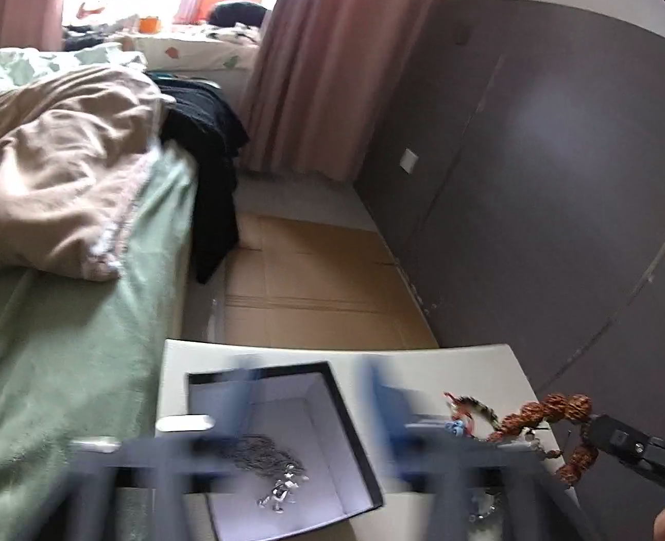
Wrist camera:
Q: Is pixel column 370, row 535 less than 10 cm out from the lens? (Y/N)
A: N
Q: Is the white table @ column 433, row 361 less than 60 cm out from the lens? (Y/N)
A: Y
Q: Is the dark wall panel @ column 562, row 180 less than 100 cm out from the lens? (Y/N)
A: Y
